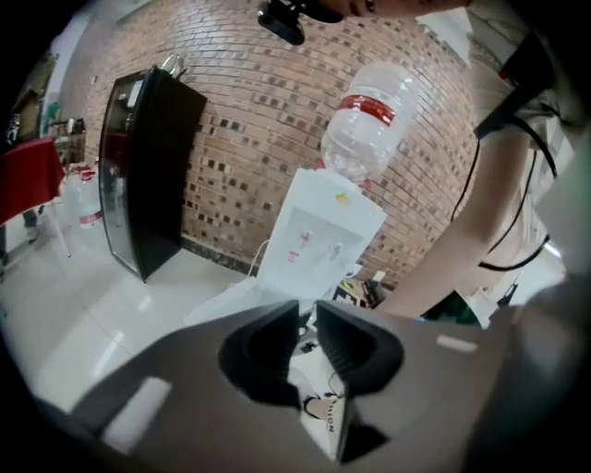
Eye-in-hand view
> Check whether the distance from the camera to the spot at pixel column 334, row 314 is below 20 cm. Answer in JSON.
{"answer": true}
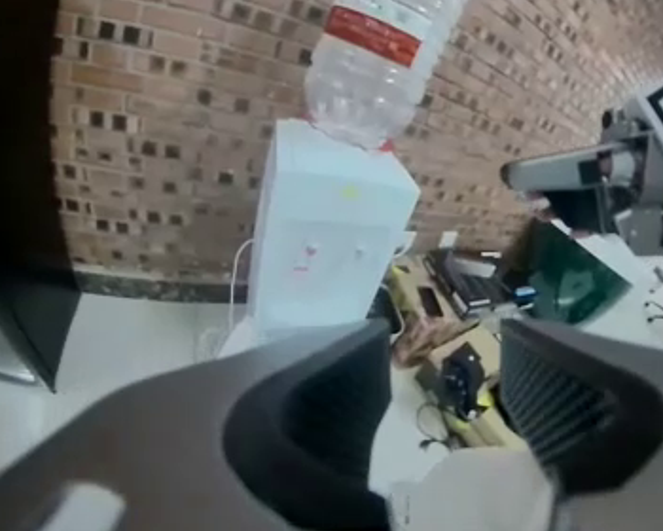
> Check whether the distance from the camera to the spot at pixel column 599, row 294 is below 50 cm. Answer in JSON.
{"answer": false}
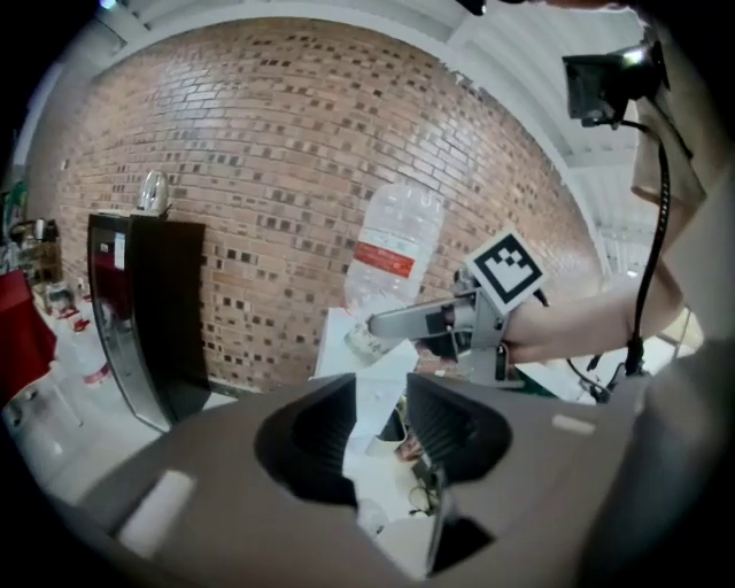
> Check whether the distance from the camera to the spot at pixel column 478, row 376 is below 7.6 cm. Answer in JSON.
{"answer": false}
